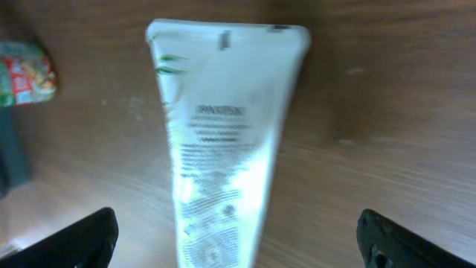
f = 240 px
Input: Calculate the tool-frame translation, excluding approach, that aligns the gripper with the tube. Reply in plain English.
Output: In the wrist camera view, aligning the jaws with the tube takes a move of 0.2 in to the left and 2.1 in up.
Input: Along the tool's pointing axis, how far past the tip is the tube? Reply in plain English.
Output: The approach depth from the fingertips to the tube is about 1.7 in.
